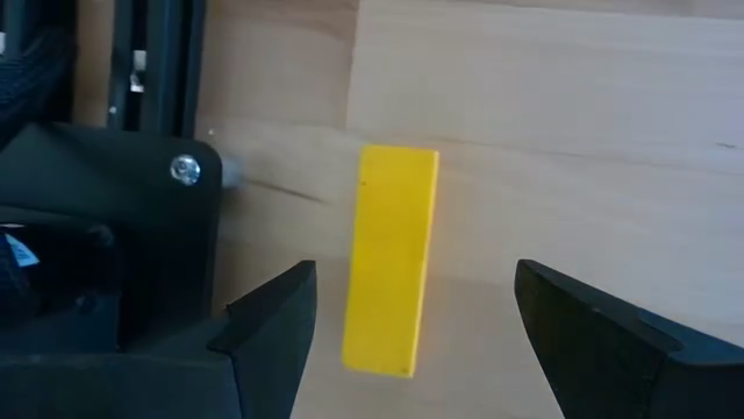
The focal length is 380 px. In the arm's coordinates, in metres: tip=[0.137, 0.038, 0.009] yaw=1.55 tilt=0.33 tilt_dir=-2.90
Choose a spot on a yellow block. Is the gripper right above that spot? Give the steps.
Yellow block: at (396, 187)
Where the gripper would land: (410, 266)
Offset right in the image: about -0.005 m
Offset up in the image: about 0.027 m
Image right, in the arm's axes = (cos(yaw), sin(yaw)) = (cos(1.55), sin(1.55)) = (0.021, 1.000)
Image up, in the arm's axes = (-sin(yaw), cos(yaw)) = (-1.000, 0.021)
Move = offset right * image right + offset up * image up = -0.005 * (0.021, 1.000) + 0.027 * (-1.000, 0.021) = (-0.027, -0.004) m
New position = tip + move = (0.137, 0.038) + (-0.027, -0.004) = (0.110, 0.034) m
Distance to move = sqrt((-0.027)^2 + (-0.004)^2) = 0.027 m
Lined up (within 0.02 m)? 0.027 >= 0.02, so no
